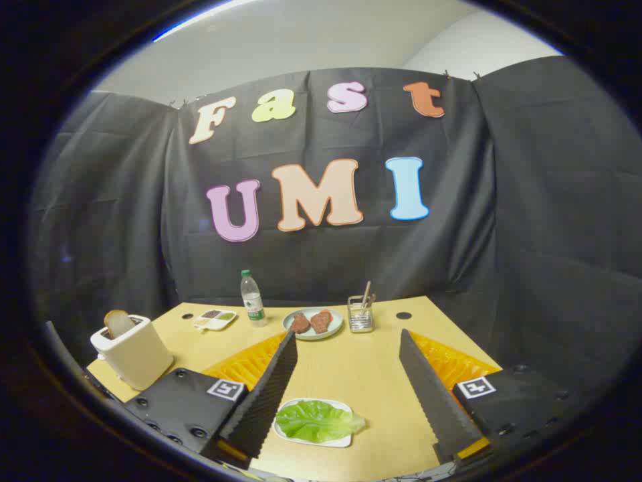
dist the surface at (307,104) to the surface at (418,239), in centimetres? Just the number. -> 92.9
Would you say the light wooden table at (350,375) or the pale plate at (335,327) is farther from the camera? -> pale plate
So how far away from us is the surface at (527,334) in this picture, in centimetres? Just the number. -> 52.7
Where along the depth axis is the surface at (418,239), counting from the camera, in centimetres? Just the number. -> 87.7
